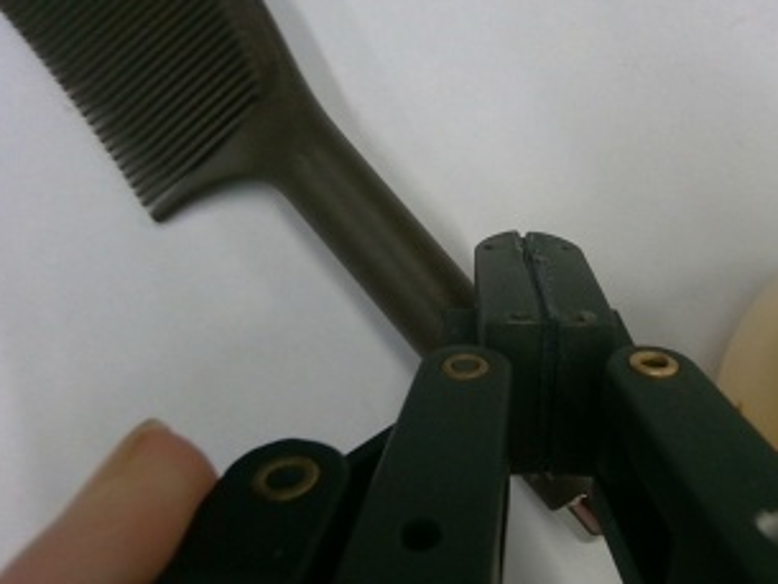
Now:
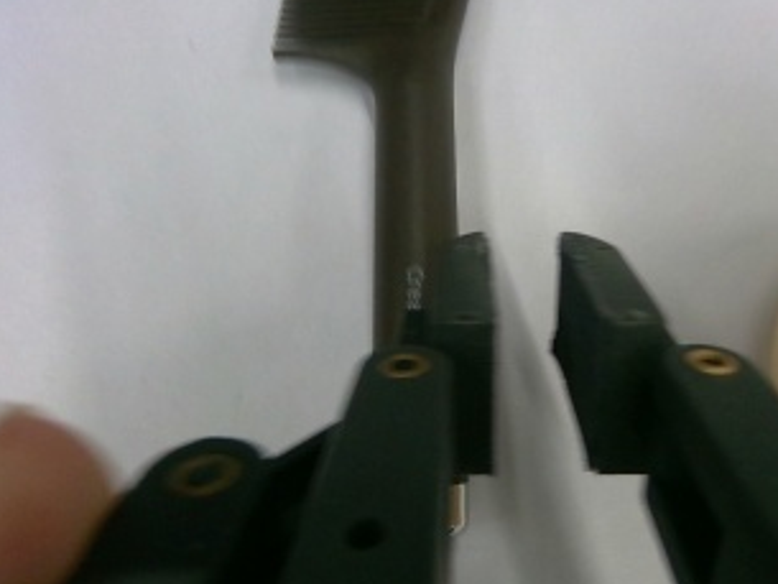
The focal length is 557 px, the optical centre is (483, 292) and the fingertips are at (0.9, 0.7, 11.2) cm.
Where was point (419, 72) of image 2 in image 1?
[308, 135]
